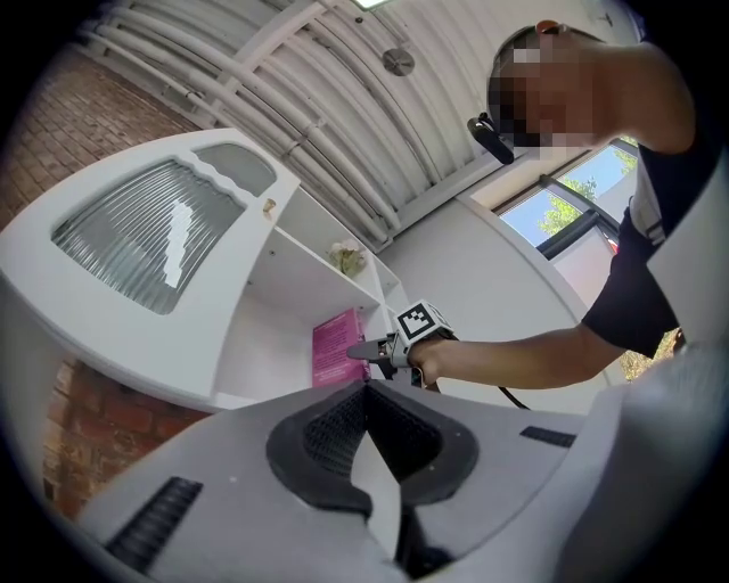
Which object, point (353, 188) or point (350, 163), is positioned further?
point (353, 188)

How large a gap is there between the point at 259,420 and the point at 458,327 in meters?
1.126

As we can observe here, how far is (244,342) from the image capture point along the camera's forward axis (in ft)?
1.207

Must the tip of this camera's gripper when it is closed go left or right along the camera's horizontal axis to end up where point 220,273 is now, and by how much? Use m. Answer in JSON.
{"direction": "left", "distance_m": 0.184}

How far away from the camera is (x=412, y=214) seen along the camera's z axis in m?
1.592

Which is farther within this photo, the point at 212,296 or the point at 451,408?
the point at 212,296

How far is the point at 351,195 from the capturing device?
1.272m

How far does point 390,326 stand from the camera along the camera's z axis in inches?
21.36

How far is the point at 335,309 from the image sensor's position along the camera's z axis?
1.826ft

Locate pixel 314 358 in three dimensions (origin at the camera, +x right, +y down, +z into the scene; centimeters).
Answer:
(-14.5, 19.2, 46.0)

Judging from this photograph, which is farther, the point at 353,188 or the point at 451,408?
the point at 353,188

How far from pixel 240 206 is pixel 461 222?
1.581 metres

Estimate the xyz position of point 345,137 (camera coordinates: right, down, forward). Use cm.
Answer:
(-17.3, -131.9, 117.6)

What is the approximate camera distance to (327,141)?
0.895 meters

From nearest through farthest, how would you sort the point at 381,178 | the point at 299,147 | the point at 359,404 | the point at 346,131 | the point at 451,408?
the point at 451,408
the point at 359,404
the point at 299,147
the point at 346,131
the point at 381,178

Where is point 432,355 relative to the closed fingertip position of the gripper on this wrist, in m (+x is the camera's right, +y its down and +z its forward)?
(0.097, 0.050, 0.143)

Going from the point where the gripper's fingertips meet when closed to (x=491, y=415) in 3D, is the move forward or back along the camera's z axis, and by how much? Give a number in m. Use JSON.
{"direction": "back", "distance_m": 0.057}

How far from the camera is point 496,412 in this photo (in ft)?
0.178

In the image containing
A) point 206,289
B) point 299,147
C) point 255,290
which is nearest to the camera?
point 206,289

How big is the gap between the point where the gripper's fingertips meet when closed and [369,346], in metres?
0.212

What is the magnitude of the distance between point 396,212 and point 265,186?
164.1 centimetres

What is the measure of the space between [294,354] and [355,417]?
1.463 feet

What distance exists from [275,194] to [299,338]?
1.375ft

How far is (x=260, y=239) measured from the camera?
25.4 cm

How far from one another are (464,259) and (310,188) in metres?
1.257

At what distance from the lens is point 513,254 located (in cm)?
93.4

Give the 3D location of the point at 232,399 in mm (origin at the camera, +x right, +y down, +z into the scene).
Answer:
(-138, 113, 134)
